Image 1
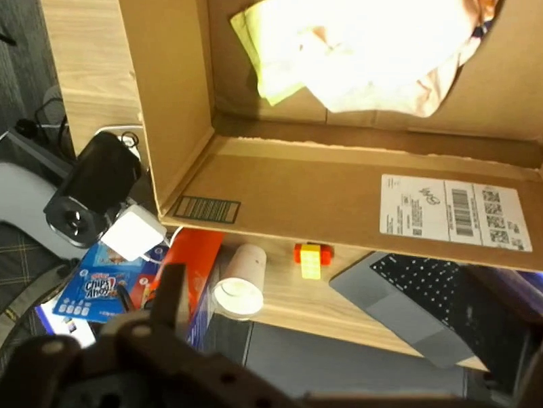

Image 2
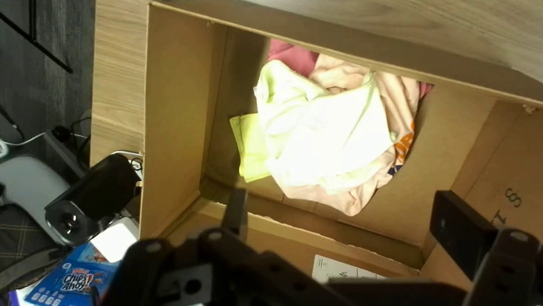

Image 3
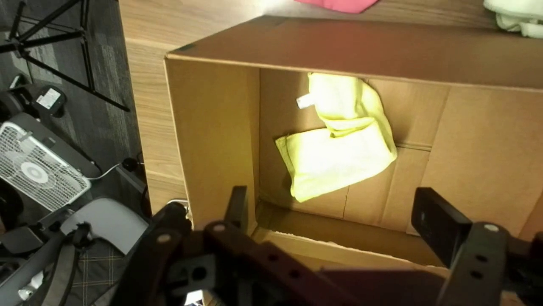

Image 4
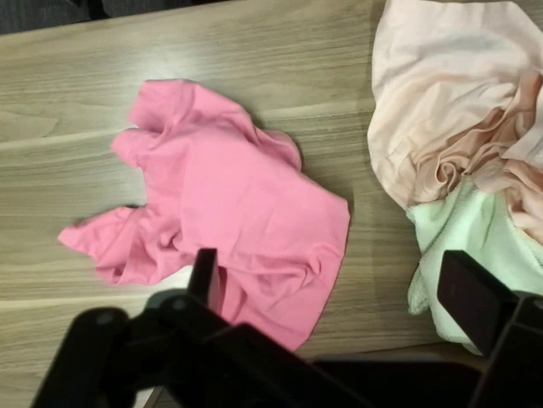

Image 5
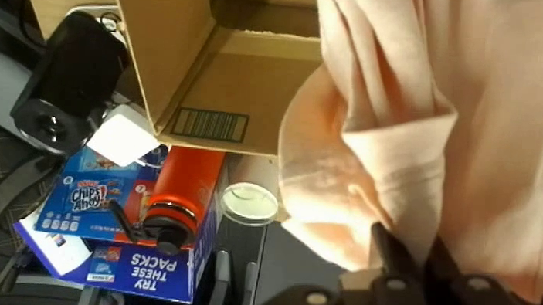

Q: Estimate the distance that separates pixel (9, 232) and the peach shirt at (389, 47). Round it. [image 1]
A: 46 inches
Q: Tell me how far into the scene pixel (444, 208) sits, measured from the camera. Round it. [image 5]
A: 6 inches
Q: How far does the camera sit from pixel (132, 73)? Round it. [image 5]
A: 34 inches
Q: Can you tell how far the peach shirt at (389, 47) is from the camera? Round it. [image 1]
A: 25 inches
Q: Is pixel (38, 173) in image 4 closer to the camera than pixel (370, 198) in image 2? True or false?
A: True
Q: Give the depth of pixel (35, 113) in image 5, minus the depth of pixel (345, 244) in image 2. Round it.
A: 6 inches
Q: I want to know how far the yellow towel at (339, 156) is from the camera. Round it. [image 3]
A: 21 inches
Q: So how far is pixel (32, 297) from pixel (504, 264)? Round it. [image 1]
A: 49 inches
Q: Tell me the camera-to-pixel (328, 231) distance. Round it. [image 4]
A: 16 inches
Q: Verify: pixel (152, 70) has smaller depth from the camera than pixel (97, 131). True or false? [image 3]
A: True
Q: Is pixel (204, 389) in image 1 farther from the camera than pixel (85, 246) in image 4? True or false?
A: False
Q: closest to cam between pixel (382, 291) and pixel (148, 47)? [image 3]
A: Pixel (382, 291)
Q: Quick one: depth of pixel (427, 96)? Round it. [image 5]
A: 6 inches
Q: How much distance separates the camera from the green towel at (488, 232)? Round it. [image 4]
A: 14 inches
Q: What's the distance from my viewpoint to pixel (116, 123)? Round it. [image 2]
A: 29 inches
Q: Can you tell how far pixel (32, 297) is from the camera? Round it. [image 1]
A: 53 inches
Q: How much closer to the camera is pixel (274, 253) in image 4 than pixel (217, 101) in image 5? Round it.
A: 8 inches
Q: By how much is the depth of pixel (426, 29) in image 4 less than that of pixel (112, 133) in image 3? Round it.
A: 50 inches
